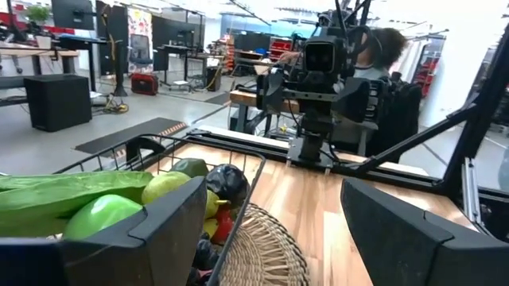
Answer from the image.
To be in line with the green apple at (103, 216), the fingertips should slide 15.3 centimeters to the left.
Along the tool axis, the green apple at (103, 216) sits beyond the tool tip by 10.4 centimeters.
In the wrist camera frame, the gripper points at the green apple at (103, 216) by going down.
